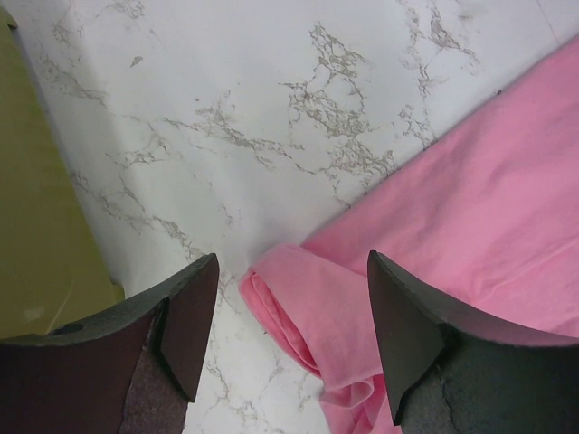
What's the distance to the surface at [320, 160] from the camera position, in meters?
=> 0.283 meters
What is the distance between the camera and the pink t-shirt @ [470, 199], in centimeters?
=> 25.6 centimeters
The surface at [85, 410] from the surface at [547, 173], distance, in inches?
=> 12.3 inches
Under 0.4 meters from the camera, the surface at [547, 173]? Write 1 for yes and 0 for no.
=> 1
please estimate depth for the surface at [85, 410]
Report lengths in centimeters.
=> 6.1 centimeters
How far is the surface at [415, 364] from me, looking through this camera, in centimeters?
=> 9.2 centimeters
